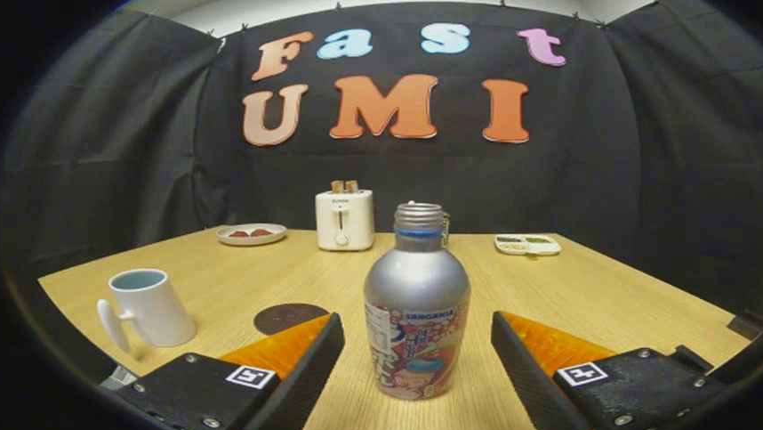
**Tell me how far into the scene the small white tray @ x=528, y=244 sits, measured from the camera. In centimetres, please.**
About 69.3 cm

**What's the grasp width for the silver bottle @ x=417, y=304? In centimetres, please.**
About 6.9 cm

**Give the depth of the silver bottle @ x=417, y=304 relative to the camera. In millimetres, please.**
About 166 mm

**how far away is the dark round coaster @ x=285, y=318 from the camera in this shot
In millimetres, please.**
About 339 mm

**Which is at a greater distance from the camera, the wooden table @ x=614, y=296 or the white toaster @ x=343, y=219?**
The white toaster

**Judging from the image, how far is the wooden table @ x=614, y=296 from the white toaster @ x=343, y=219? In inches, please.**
About 24.4 in

